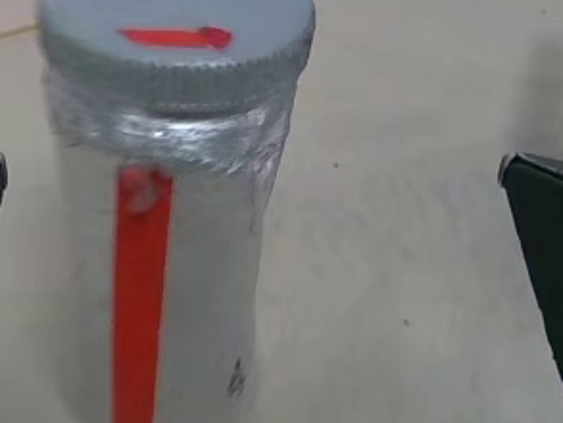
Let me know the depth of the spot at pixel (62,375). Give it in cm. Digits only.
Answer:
18.3
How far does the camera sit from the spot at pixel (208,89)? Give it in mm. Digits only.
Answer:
121
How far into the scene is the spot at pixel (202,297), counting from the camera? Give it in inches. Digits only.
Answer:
5.9
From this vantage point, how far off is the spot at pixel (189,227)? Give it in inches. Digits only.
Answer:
5.4
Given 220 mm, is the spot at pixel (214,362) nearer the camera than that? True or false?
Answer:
True
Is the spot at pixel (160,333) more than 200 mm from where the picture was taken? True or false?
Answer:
False
